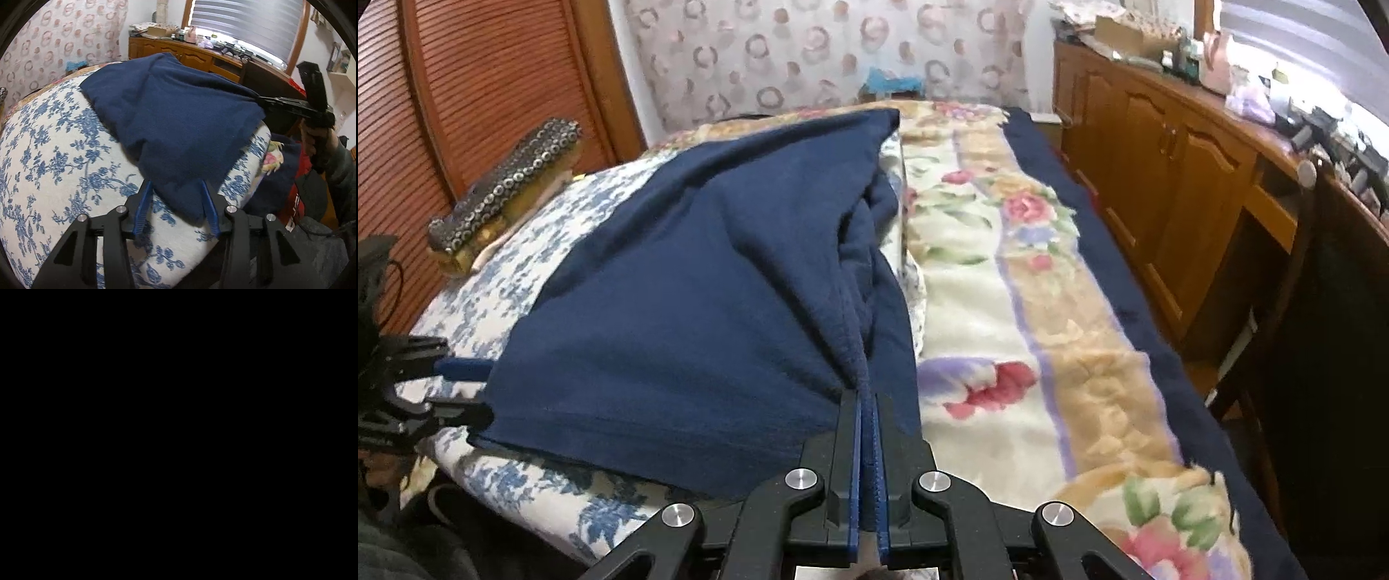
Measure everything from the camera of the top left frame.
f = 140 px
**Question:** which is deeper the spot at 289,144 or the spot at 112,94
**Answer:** spot at 289,144

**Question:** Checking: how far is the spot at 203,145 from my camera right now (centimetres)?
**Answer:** 14.9

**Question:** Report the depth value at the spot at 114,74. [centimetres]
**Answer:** 22.6

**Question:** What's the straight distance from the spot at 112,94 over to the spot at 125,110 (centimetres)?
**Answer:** 5.1

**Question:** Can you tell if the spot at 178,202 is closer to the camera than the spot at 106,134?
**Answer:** Yes

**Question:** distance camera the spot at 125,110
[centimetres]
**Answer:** 17.0

